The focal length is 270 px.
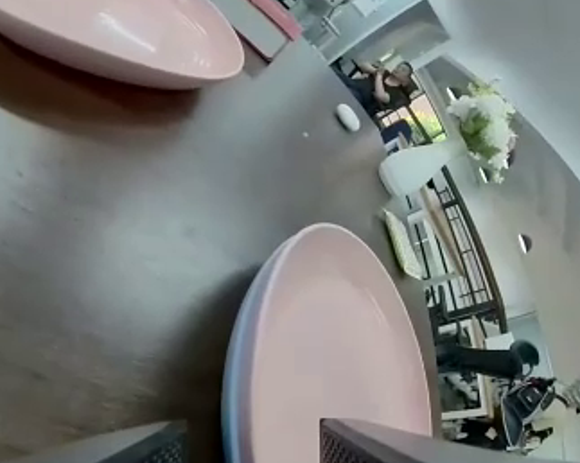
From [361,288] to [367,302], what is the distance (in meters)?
0.013

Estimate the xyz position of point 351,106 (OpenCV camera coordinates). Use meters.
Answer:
(0.166, -0.341, 0.733)

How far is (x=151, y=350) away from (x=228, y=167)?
5.29 inches

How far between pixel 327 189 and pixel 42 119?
263 mm

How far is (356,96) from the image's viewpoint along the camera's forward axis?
2.687 meters

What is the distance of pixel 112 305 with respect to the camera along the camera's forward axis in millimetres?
89

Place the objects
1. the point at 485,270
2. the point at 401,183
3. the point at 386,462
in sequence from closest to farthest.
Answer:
the point at 386,462, the point at 401,183, the point at 485,270

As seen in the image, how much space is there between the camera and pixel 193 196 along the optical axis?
0.495 ft

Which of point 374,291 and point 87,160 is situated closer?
point 87,160

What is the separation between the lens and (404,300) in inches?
14.70

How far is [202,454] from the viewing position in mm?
83

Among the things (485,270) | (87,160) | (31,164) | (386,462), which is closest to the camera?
(386,462)

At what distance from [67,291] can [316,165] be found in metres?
0.281

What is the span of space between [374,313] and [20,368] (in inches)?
8.83

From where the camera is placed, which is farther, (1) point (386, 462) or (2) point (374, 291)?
(2) point (374, 291)

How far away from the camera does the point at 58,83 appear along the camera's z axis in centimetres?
11.3

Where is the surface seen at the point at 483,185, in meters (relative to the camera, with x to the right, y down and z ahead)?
(3.492, -0.954, 4.544)

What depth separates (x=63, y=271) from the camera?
0.081 m

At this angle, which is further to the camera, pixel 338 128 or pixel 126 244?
pixel 338 128

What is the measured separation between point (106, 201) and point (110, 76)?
0.087 m

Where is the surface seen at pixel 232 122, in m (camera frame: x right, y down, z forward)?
(-0.046, -0.091, 0.222)

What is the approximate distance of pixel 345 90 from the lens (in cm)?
82.5

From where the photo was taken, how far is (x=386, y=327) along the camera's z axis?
221mm
